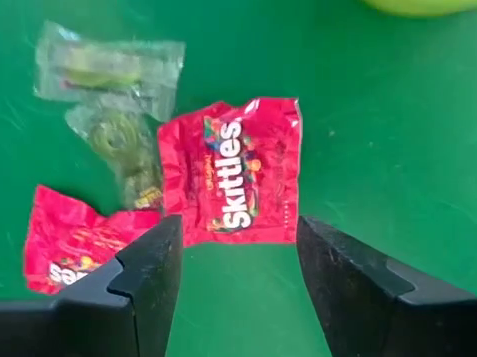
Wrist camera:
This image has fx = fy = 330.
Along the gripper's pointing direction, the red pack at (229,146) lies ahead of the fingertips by 3 in.
